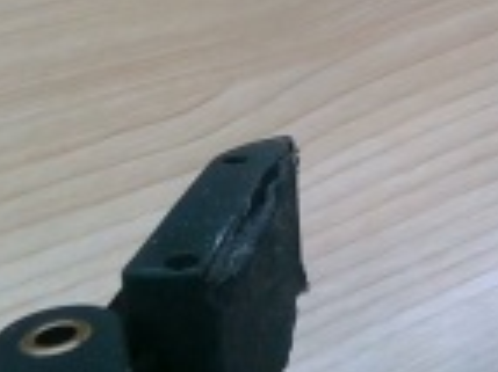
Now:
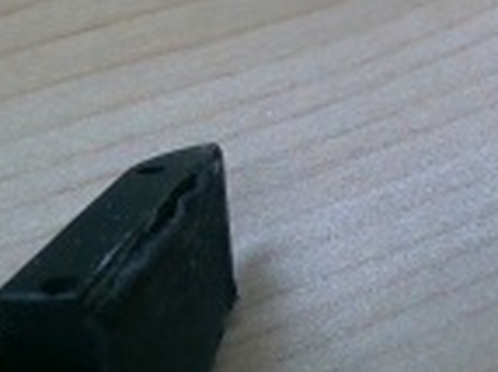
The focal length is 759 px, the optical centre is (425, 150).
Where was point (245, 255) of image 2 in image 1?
hidden
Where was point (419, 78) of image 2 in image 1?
hidden
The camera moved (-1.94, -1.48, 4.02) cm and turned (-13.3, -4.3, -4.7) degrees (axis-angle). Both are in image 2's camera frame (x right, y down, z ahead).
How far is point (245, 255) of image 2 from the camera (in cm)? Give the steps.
Match in image 1: hidden, so can't triangulate
Estimated depth ≈ 10.8 cm
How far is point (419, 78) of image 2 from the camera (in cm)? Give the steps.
Match in image 1: hidden, so can't triangulate
Estimated depth ≈ 12.2 cm
